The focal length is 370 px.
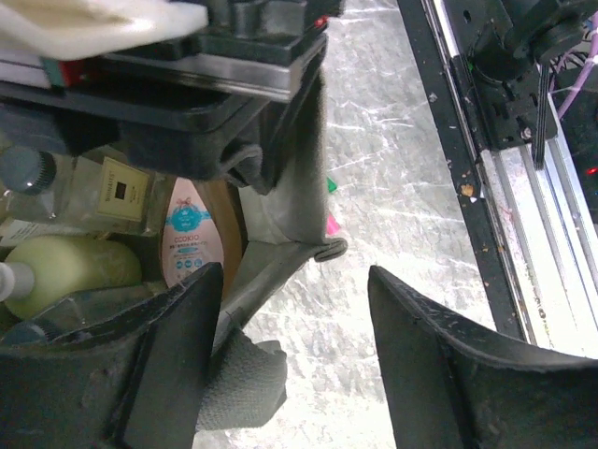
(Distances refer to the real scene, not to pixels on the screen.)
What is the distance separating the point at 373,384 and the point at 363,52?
371mm

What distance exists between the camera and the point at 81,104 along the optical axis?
0.239 ft

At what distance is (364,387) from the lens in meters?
0.39

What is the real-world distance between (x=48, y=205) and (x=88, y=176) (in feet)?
0.14

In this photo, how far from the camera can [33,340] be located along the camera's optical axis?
0.24m

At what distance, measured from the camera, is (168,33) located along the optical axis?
6.4cm

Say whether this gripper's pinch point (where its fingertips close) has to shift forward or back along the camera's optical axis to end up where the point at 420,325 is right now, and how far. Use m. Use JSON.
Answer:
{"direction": "back", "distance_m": 0.062}

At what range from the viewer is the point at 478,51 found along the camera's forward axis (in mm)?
378

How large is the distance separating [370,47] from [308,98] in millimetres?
324

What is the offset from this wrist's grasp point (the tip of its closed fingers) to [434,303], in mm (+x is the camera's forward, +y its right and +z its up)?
(-46, 37, -3)

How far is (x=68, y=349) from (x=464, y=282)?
1.285 ft

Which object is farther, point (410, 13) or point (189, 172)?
point (410, 13)

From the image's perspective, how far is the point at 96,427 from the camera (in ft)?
0.20

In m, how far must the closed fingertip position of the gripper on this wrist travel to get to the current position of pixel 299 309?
0.26

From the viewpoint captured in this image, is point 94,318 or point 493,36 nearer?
point 94,318

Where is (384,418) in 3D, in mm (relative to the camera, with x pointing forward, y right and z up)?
(383, 91, -202)

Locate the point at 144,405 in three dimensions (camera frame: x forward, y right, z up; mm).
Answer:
(74, -32, -37)

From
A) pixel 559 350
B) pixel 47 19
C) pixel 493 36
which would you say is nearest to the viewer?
pixel 47 19

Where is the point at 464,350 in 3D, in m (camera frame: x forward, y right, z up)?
(0.069, 0.032, -0.023)

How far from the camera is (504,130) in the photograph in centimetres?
38.8

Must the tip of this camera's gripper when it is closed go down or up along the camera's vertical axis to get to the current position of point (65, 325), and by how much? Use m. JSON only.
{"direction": "down", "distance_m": 0.050}

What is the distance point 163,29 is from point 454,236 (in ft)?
1.26

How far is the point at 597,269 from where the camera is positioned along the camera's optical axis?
1.227 feet

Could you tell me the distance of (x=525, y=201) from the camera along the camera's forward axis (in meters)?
0.39

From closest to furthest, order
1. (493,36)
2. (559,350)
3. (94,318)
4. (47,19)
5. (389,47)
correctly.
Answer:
(47,19)
(94,318)
(493,36)
(559,350)
(389,47)

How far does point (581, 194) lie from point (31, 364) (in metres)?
0.48
